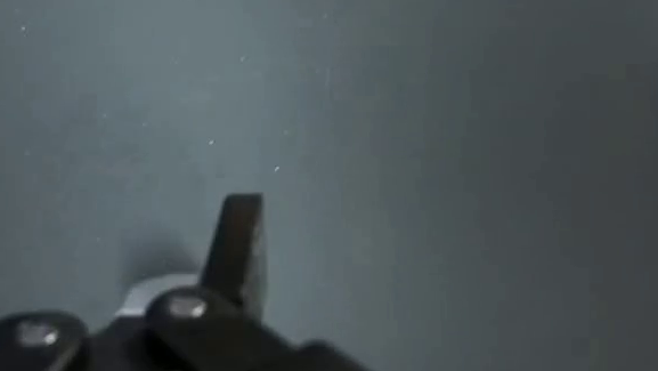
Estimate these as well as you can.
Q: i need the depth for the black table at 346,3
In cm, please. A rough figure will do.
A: 62 cm
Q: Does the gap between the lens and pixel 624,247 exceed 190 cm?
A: nope
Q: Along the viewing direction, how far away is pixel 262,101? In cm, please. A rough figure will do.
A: 64 cm
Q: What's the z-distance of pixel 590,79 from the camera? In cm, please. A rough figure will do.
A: 68 cm
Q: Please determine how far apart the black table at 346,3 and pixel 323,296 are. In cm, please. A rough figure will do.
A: 25 cm
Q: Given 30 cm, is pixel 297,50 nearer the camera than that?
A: nope
